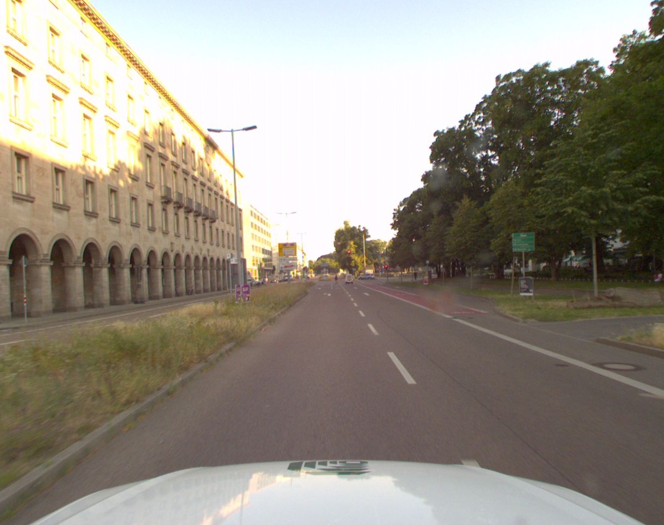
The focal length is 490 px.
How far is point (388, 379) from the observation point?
7336mm

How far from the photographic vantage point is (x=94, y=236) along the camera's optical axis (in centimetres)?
3279

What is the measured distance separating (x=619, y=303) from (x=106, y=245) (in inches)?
1236

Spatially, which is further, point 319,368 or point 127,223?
point 127,223

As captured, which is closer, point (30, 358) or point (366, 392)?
point (366, 392)

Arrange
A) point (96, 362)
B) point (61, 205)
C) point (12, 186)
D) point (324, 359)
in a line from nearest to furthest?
point (96, 362) → point (324, 359) → point (12, 186) → point (61, 205)

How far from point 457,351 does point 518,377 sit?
2.65 metres

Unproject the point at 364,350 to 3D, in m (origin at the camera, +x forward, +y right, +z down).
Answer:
(10.37, 0.67, 1.85)

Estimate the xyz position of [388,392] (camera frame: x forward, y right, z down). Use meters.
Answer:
(6.57, 0.75, 1.73)

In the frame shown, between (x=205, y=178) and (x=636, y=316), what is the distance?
55553 millimetres

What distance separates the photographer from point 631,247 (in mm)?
27293

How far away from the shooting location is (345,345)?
432 inches

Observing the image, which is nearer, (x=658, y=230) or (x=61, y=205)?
(x=658, y=230)

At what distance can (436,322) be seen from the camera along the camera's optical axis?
632 inches

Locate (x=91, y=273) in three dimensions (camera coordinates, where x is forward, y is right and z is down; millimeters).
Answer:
(33156, -16559, 772)

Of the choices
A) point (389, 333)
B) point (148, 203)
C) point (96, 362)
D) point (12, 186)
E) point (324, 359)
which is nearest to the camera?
point (96, 362)

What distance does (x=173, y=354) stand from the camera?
7.44m

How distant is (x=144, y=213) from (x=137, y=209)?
1568mm

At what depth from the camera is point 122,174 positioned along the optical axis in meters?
38.0

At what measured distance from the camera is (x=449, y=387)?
6740 mm

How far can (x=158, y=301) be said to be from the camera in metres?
44.4

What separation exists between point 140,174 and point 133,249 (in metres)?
6.78

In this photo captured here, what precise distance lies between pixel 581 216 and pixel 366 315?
9.35 meters
